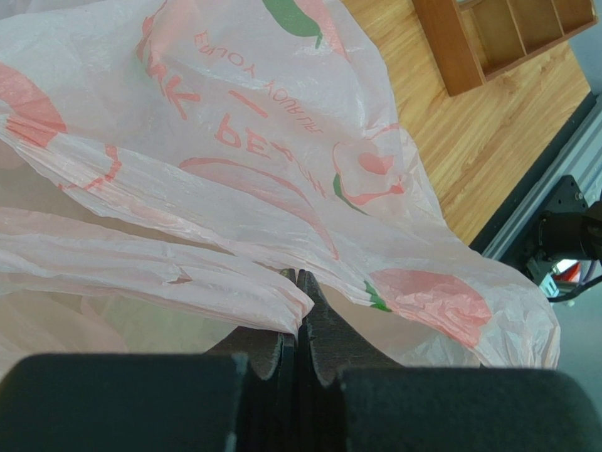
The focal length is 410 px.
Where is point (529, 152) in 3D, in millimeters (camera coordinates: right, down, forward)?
(314, -101, 558)

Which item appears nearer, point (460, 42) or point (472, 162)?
point (460, 42)

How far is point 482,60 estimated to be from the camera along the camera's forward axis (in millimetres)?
512

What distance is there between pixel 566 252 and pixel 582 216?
5.2 centimetres

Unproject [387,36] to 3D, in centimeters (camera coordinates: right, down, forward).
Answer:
(9.7, -21.2, 45.5)

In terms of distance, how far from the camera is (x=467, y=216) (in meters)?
0.503

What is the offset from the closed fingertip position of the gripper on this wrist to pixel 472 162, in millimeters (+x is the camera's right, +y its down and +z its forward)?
(215, -99, 359)

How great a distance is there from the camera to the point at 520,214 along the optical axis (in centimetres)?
54.0

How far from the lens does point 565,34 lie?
52.2 cm

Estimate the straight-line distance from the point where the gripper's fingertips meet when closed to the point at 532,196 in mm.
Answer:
517

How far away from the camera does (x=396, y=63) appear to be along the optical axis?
1.507 feet

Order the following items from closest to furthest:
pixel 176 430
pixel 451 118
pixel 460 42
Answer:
pixel 176 430, pixel 460 42, pixel 451 118

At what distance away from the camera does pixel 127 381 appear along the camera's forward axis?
0.032m

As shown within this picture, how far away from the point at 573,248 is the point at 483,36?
0.289 metres

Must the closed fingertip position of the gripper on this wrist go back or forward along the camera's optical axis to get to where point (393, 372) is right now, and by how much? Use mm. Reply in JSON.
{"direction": "back", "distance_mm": 116}

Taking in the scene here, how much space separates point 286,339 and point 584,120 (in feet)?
2.398

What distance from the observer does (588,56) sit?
2.174ft

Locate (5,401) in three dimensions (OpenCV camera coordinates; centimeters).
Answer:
(-2.3, 1.4, 3.1)

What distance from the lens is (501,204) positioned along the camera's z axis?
53.2 cm

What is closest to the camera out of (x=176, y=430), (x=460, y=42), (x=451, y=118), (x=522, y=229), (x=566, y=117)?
(x=176, y=430)

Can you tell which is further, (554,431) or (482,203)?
(482,203)

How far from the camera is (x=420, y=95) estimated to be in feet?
1.555

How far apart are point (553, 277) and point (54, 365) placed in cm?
65.4

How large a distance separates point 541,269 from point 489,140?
0.612 ft

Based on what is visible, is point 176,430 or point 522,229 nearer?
point 176,430

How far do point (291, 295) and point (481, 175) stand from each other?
480 millimetres
